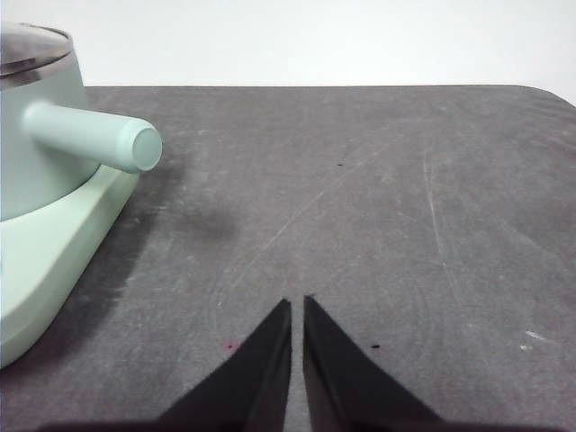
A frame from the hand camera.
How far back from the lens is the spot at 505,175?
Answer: Around 17.0 inches.
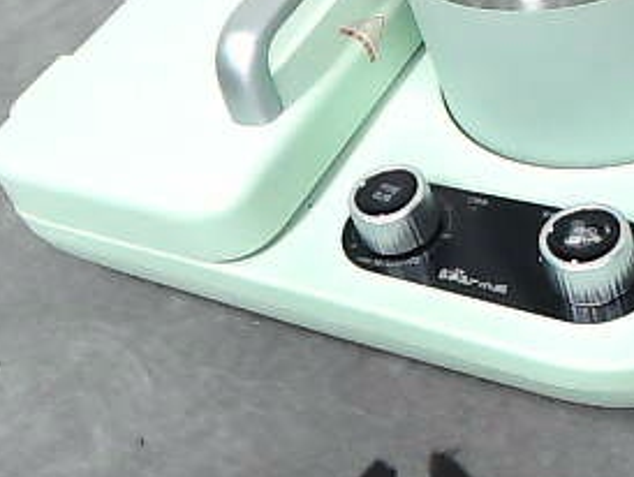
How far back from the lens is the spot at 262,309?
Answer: Around 17.9 inches.
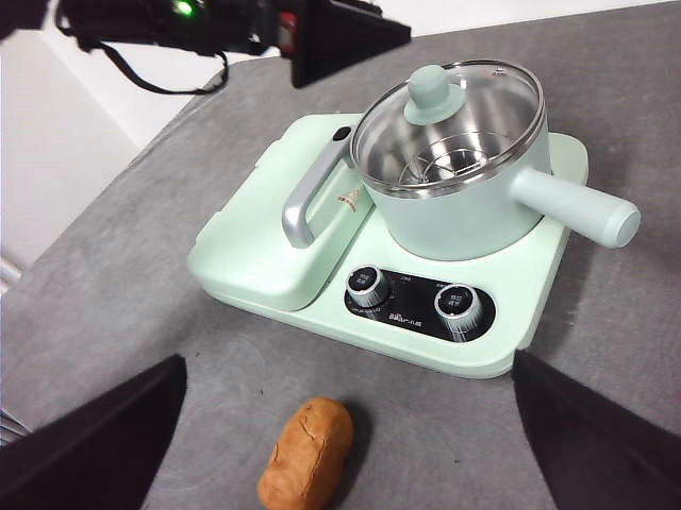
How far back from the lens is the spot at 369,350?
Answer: Around 17.8 inches.
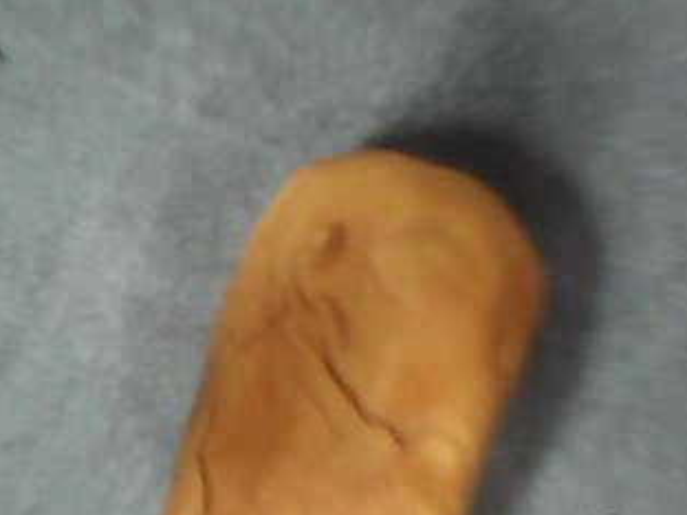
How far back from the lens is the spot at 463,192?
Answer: Around 6.0 inches.
